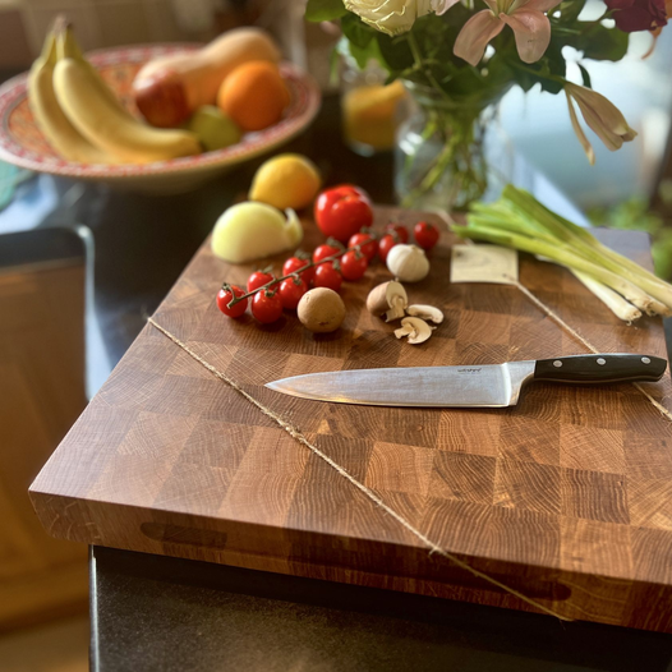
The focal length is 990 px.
The spring onion at (578, 254) has a depth from the camera of 1007 millimeters.
Seen from the camera, the butternut squash at (196, 76) lies at a depth of 1195 millimeters.
In the real scene, the spring onion at (578, 254) and the chef's knife at (466, 380) are separated by 220 millimeters, point to point.
